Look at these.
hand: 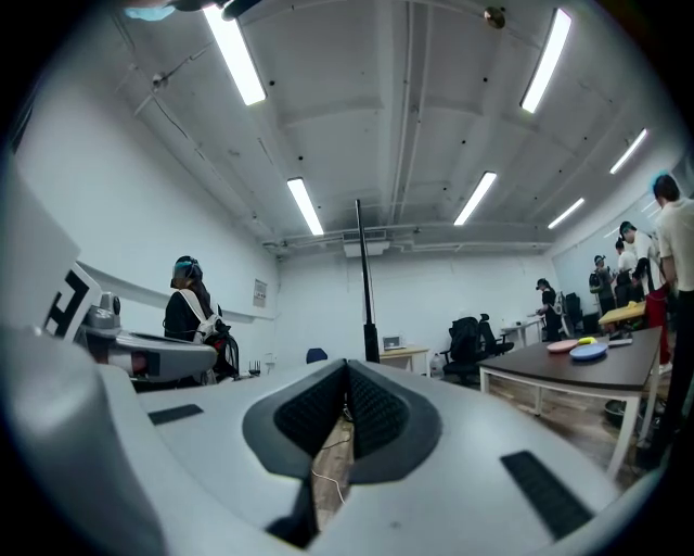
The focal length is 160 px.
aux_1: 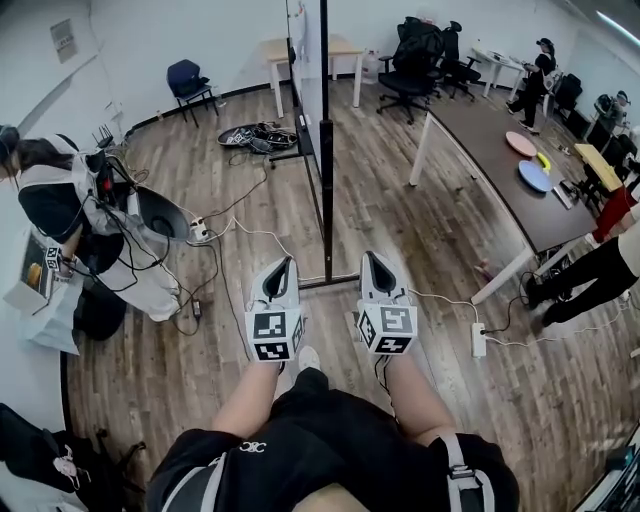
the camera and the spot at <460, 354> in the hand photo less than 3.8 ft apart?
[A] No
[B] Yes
A
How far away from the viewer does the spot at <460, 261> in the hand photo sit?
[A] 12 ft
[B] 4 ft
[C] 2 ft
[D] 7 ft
A
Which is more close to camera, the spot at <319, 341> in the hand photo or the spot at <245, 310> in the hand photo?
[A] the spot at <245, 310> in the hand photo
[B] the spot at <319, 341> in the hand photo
A
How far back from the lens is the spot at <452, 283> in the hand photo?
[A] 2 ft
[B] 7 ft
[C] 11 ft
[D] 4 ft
C
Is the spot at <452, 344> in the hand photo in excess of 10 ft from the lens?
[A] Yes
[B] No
B
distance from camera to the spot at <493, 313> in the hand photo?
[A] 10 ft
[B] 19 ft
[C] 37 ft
A
